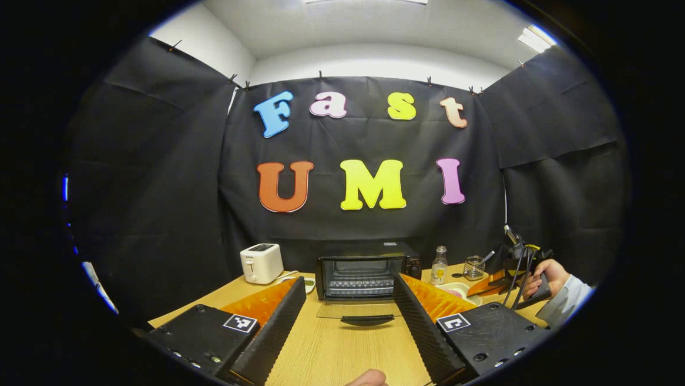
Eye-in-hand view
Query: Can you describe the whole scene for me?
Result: A gripper with two jaws reaches over a light wooden table toward a black oven with its door open, with a white toaster to the left and a glass bottle and other items to the right. Black curtains surround the table, with colorful letters spelling "Fast UMI" on the back one. A person's hand is holding some dark equipment at the right.
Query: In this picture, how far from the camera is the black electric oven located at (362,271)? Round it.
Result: around 69 centimetres
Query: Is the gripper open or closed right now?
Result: It's open.
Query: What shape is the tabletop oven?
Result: It's a wide, boxy rectangle.
